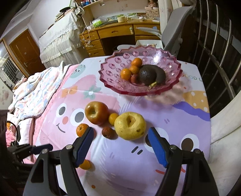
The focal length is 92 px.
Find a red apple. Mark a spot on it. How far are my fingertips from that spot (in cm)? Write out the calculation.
Where the fingertips would meet: at (121, 129), depth ≈ 12.9 cm
Red apple: at (96, 113), depth ≈ 22.8 cm
Forward = object depth − fingertip depth = 22.8 − 12.9 = 9.9 cm
Right of the fingertips ≈ -6.3 cm
Down from the fingertips ≈ -1.2 cm
Total distance = √(forward² + right² + down²) = √(9.9² + (-6.3)² + (-1.2)²) = 11.8 cm
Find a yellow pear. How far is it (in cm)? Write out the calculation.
Pixel: (130, 126)
Edge pixels: (115, 130), (145, 121)
Size in pixels = √((145 − 115)² + (130 − 121)²) = 31 px
Physical size ≈ 6.8 cm
Depth = focal length × physical size / size in pixels = 92 × 6.8 / 31 = 20.2 cm
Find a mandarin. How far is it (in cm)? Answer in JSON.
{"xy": [82, 129], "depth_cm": 22.7}
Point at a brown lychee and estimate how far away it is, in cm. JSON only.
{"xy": [107, 132], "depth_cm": 22.0}
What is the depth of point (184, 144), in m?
0.179
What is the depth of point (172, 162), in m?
0.054
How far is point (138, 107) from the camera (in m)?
0.267
